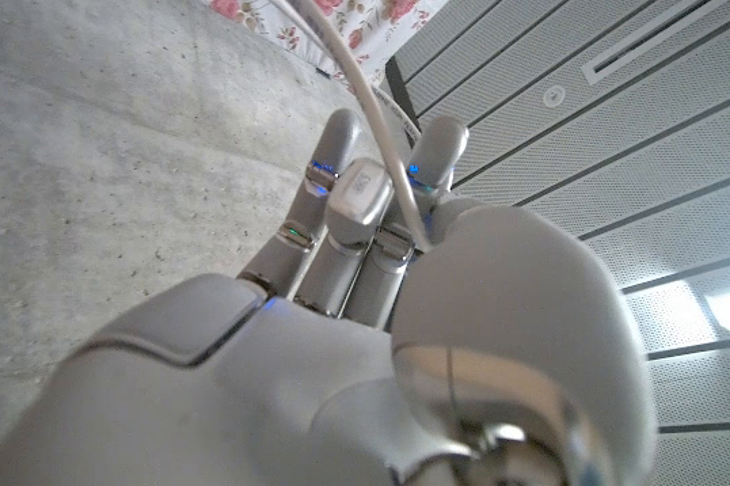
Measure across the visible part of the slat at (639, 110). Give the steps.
Actual span ≈ 16.4 cm
Endpoints: (627, 90), (653, 135)
Apparent span = sqrt((653 - 627)^2 + (135 - 90)^2) = 52 px
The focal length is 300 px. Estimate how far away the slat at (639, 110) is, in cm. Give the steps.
Depth = focal length * actual span / apparent span = 300 * 16.4 / 52 = 94.6 cm
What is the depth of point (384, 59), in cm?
78.5
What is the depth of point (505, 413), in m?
0.05
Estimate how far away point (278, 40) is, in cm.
67.1
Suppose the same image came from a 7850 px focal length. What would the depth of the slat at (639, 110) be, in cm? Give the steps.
Depth = focal length * actual span / apparent span = 7850 * 16.4 / 52 = 2475.8 cm
